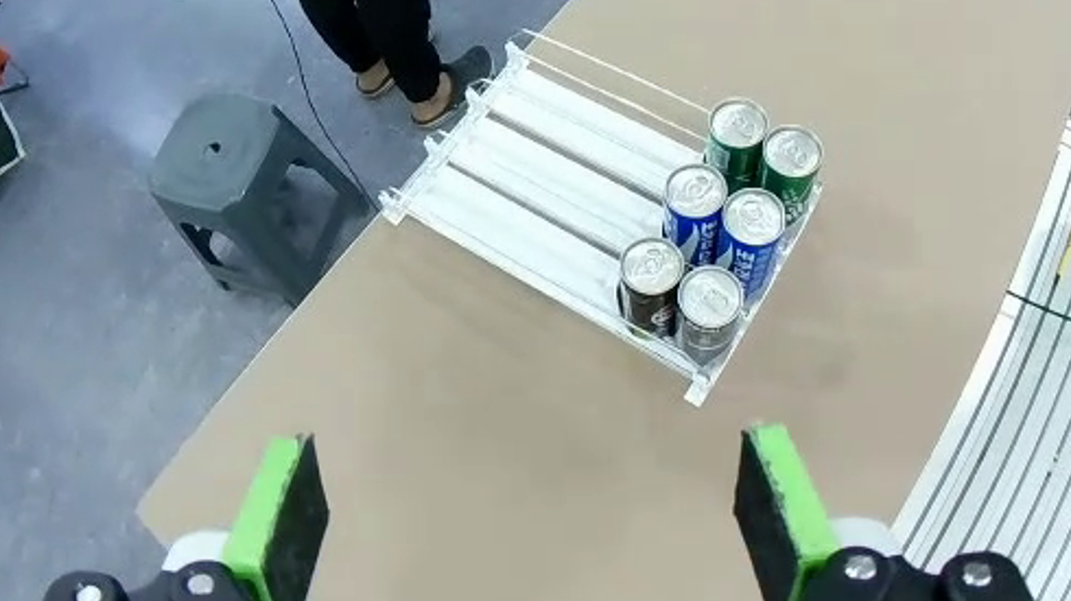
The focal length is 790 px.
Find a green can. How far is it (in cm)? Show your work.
Pixel: (735, 123)
Edge pixels: (708, 140), (760, 148)
Apparent size = sqrt((760 - 708)^2 + (148 - 140)^2) = 53 px
Physical size ≈ 4.5 cm
Distance = focal length * physical size / apparent size = 790 * 4.5 / 53 = 67.1 cm
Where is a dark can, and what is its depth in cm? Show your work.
Pixel: (652, 265)
Edge pixels: (619, 284), (676, 288)
Apparent size = sqrt((676 - 619)^2 + (288 - 284)^2) = 57 px
Physical size ≈ 4.6 cm
Distance = focal length * physical size / apparent size = 790 * 4.6 / 57 = 63.8 cm
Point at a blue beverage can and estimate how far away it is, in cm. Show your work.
Pixel: (696, 189)
Edge pixels: (666, 213), (720, 216)
Apparent size = sqrt((720 - 666)^2 + (216 - 213)^2) = 54 px
Physical size ≈ 4.5 cm
Distance = focal length * physical size / apparent size = 790 * 4.5 / 54 = 65.8 cm
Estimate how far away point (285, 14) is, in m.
2.277
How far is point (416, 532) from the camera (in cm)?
66.0
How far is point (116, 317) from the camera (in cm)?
182.6
